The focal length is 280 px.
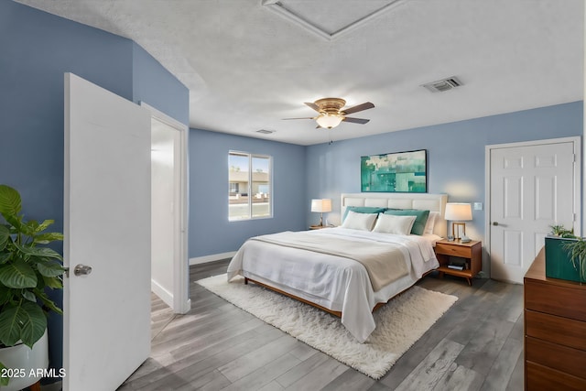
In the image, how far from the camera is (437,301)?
3.36 m

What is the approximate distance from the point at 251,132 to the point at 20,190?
394 cm

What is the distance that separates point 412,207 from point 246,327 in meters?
3.52

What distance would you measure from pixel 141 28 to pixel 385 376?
3.07 meters

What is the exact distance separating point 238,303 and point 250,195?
118 inches

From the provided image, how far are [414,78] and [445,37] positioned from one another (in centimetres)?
75

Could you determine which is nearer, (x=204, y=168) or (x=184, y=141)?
(x=184, y=141)

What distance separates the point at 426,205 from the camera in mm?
4715

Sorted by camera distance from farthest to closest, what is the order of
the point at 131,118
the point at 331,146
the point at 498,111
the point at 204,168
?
the point at 331,146 → the point at 204,168 → the point at 498,111 → the point at 131,118

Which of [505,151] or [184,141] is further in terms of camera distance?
[505,151]

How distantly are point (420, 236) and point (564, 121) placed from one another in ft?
7.62

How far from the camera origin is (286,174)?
21.8 feet

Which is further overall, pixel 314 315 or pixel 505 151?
pixel 505 151

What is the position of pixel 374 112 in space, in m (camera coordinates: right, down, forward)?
(1.19, -1.20, 3.99)

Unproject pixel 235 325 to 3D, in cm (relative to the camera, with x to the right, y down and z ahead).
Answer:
(-59, 134, 284)

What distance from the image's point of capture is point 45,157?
1.81 meters

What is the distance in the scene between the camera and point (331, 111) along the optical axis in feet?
10.9

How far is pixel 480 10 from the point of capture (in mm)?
1739

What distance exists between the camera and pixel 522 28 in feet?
6.34

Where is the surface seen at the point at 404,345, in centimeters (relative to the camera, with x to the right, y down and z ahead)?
(97, 131, 241)

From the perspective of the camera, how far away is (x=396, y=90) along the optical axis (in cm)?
311

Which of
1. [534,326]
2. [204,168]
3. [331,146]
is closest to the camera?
[534,326]

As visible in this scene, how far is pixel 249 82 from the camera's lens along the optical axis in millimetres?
2906
